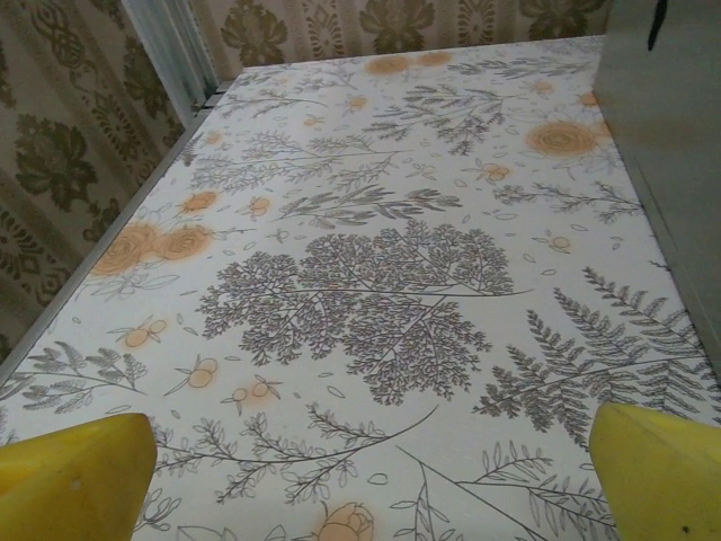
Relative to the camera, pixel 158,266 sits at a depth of 25.3 cm.
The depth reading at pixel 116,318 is 23.0 cm.
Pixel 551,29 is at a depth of 38.5 cm.
